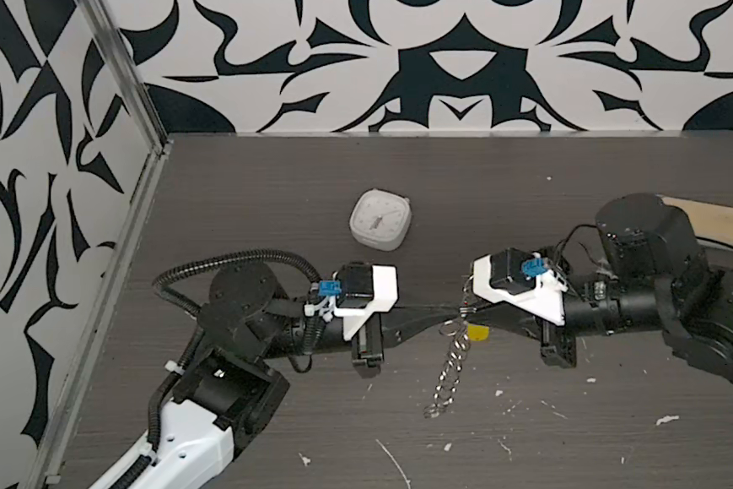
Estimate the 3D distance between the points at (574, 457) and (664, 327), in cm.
42.9
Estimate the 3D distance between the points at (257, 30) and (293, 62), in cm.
8.4
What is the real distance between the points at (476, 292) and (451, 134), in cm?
74.8
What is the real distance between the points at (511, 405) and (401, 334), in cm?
34.4
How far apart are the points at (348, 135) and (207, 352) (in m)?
0.72
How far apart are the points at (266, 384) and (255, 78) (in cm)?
73.0
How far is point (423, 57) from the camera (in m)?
1.14
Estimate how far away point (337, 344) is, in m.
0.58
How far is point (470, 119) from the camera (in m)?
1.25
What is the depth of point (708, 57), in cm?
115.3
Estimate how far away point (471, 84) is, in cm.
118.2
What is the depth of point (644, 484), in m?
0.84
